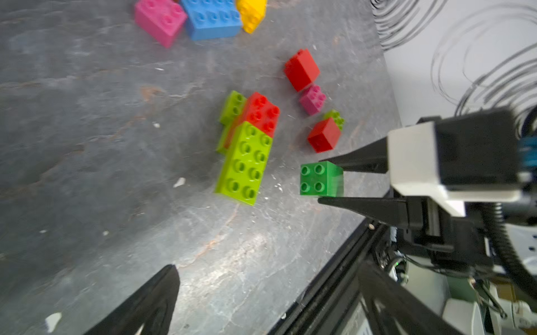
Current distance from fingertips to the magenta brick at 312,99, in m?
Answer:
Something like 0.255 m.
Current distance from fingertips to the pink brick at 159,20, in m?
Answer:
Something like 0.213 m.
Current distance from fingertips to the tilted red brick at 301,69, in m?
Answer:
Something like 0.257 m.
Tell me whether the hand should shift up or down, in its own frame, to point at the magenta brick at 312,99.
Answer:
To aim directly at the magenta brick at 312,99, the end effector must shift, in its own frame, up.
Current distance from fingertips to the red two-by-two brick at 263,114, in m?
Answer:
Something like 0.129 m.
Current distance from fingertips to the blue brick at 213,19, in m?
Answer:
Something like 0.229 m.
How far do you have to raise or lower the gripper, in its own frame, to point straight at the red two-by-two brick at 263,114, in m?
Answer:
It's 0.049 m up in the gripper's frame.
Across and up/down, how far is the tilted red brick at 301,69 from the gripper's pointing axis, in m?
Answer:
Move the gripper 0.050 m right and 0.084 m up.
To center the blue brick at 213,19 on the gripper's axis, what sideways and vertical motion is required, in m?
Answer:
The in-plane displacement from the gripper axis to the blue brick at 213,19 amounts to 0.056 m left and 0.130 m up.
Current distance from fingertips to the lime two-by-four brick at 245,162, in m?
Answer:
Something like 0.087 m.
